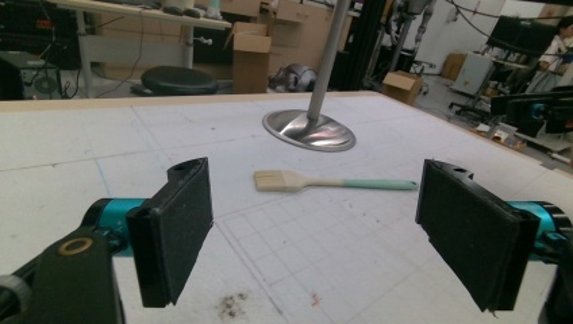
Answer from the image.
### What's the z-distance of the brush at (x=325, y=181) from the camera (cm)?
33.5 centimetres

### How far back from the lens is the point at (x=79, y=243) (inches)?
2.4 inches

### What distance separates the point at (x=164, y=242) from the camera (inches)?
2.7 inches

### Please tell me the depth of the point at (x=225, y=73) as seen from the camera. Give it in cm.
249.8 centimetres

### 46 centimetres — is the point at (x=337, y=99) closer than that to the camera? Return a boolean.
False

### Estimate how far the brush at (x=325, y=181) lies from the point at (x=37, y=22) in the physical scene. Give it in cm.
252.4 centimetres

